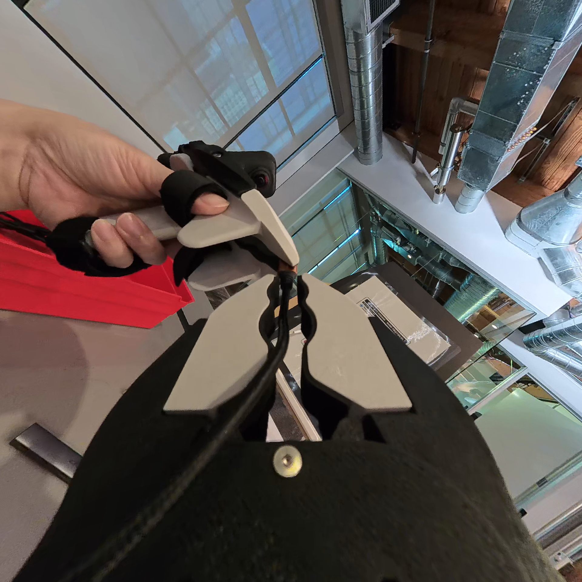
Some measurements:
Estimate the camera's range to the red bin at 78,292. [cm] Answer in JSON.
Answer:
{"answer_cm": 32}
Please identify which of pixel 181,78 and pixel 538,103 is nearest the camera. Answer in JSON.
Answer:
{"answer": "pixel 538,103"}
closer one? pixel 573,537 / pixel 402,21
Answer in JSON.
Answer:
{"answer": "pixel 402,21"}
